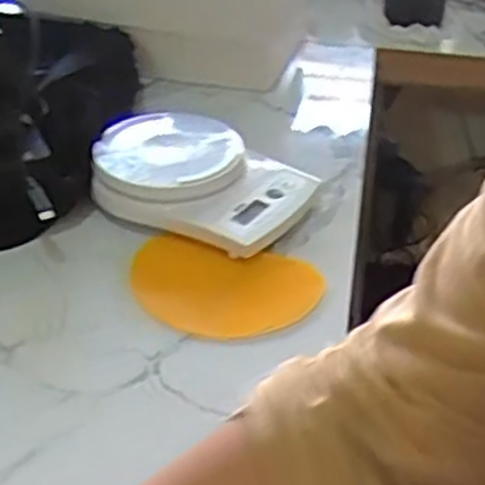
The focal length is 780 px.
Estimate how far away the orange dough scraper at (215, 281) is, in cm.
61.0
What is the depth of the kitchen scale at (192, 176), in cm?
68.4
